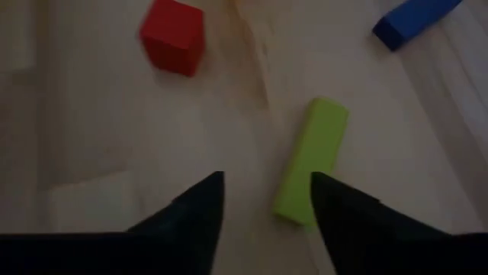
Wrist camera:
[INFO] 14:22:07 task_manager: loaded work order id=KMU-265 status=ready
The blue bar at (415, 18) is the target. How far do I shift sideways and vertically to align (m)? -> 0.112 metres right; 0.075 metres up
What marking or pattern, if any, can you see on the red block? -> None, it's plain red
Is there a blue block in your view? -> Yes, there is a blue block near the top right.
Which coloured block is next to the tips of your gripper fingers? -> The lime green one
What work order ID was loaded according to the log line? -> The work order ID loaded was KMU-265.
